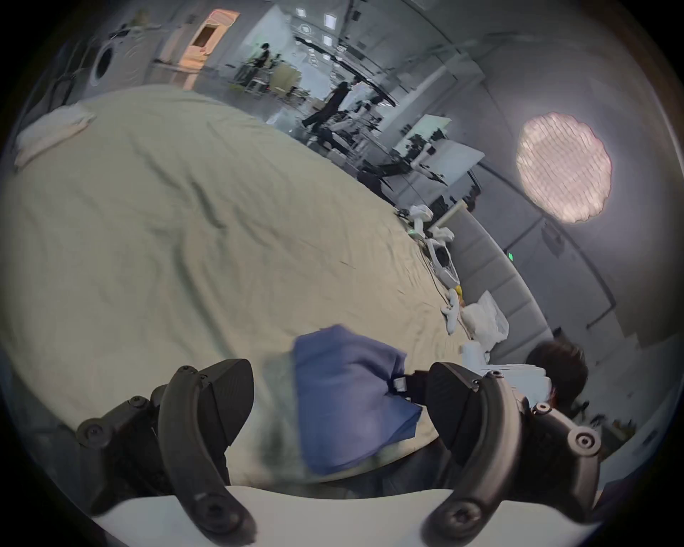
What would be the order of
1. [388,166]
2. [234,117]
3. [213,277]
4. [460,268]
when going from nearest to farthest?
1. [213,277]
2. [234,117]
3. [460,268]
4. [388,166]

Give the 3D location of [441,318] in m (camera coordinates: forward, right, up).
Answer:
(0.640, 0.343, -0.155)

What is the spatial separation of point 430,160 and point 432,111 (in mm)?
3053

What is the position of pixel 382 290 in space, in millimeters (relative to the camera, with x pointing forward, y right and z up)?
(476, 96, -38)

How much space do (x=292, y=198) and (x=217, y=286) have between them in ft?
1.03

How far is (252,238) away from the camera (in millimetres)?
296

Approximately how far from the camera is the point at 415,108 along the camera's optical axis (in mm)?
4245

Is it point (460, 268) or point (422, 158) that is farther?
point (422, 158)

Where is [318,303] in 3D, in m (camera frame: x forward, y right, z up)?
(0.311, -0.038, -0.046)

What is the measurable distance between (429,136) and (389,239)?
2602 millimetres

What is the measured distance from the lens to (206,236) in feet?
0.78

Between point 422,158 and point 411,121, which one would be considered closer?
point 422,158

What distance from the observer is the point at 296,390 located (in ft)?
0.65

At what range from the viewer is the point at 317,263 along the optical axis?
36.9 centimetres

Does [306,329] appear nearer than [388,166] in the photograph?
Yes

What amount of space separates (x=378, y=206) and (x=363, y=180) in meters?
1.91

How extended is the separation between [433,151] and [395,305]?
266.6cm

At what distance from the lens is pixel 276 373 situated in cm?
19.9

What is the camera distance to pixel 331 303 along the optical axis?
330mm

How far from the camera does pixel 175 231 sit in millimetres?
204

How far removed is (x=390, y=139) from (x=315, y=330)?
621.4cm

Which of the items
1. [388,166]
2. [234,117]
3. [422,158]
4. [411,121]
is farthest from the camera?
[411,121]

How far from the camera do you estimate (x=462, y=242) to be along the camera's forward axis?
1.13 meters
